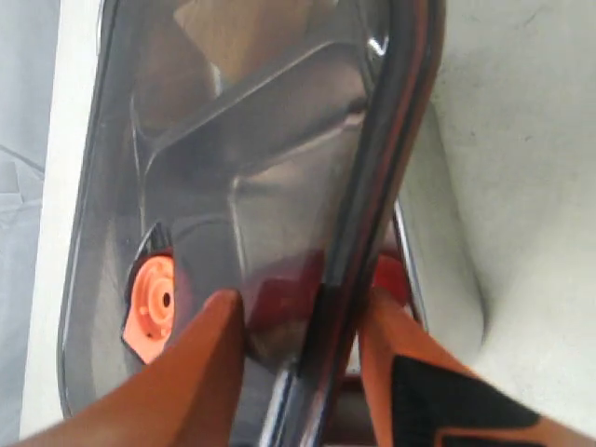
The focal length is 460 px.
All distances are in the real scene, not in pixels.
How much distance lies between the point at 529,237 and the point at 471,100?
5.1 cm

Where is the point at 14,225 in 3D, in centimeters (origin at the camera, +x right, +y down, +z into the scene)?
(-32.7, 2.7, 53.7)

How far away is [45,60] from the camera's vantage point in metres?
0.521

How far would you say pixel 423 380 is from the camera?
2.99 inches

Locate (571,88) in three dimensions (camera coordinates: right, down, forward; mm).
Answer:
(83, -35, 140)

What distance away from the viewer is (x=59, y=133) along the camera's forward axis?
43.8 cm

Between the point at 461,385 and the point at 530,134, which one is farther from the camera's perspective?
the point at 530,134

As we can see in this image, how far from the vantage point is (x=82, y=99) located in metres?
0.398

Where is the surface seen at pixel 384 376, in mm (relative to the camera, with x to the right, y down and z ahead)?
(18, 36, 95)

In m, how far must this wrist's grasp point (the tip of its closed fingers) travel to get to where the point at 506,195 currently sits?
0.084

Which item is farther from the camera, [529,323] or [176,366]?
[529,323]

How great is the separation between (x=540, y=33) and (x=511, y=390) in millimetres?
116

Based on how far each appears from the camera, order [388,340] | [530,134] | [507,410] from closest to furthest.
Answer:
[507,410]
[388,340]
[530,134]

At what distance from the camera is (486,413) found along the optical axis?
0.066m

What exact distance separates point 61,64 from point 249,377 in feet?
1.391

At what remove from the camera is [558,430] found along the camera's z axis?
0.061 m

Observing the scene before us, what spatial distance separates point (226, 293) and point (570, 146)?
11.1cm

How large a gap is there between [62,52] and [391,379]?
455 mm

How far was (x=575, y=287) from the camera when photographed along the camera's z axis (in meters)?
0.140

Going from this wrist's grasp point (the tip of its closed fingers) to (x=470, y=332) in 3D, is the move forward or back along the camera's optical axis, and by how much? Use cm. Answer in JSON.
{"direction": "forward", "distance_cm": 4.0}

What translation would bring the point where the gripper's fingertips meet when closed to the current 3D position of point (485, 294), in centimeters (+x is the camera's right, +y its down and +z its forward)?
(6.4, 0.0, 4.2)

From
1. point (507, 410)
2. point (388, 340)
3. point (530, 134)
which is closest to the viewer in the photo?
point (507, 410)

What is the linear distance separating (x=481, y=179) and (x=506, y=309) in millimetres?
45

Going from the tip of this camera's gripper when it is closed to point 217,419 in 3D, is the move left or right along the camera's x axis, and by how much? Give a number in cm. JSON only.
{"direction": "left", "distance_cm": 1.7}

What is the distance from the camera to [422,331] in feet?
0.307

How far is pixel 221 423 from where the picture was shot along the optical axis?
9.4cm
